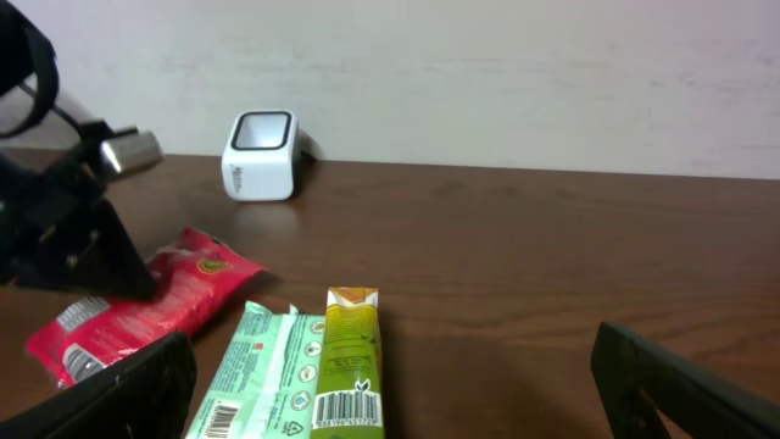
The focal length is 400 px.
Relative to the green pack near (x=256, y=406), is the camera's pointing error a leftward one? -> no
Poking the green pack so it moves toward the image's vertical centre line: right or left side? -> left
